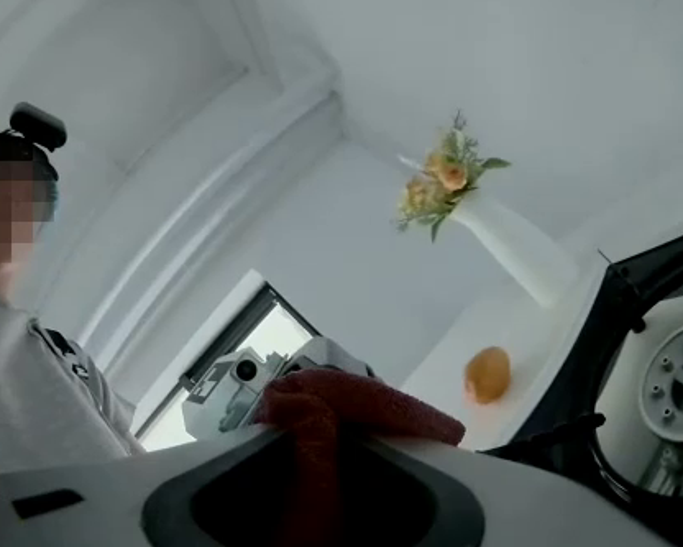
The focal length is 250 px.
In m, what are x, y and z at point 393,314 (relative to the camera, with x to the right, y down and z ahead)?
(0.276, 0.214, 1.289)

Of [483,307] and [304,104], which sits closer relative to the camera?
[483,307]

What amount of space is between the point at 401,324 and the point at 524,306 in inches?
33.07

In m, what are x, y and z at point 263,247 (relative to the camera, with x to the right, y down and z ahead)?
(-0.462, -0.163, 1.428)

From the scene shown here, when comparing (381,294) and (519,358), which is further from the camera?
(381,294)

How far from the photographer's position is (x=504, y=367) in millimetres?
326

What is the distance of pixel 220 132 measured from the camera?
5.528 ft

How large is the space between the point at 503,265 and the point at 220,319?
154.0cm

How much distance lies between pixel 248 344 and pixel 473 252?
155.6 cm

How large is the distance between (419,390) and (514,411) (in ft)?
1.197

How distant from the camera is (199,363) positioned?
4.940 ft

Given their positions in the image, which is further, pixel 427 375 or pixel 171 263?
pixel 171 263

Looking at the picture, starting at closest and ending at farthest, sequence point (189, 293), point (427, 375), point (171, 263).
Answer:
point (427, 375)
point (171, 263)
point (189, 293)

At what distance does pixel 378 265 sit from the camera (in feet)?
4.468

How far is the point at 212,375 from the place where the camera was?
206 millimetres

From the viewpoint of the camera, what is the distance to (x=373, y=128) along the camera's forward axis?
1.363 meters

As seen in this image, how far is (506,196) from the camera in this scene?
1.062 metres

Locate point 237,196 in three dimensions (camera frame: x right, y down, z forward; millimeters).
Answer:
(-563, -435, 1268)

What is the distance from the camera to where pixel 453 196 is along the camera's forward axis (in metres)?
0.397

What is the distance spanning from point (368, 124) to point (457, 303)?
1.120 meters

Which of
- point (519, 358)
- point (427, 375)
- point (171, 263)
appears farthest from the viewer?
point (171, 263)

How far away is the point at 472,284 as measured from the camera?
1288 mm

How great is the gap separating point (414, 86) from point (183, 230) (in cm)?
130.7
